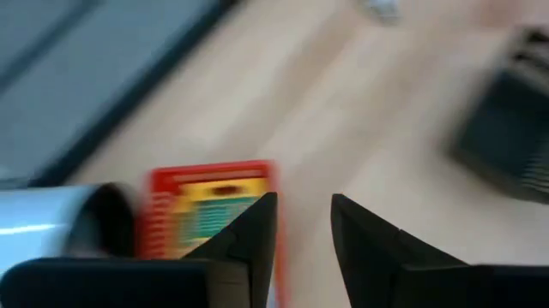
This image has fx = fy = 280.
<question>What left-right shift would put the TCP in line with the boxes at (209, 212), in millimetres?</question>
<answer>left by 71 mm</answer>
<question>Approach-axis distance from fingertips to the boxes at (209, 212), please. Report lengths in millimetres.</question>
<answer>119 mm</answer>
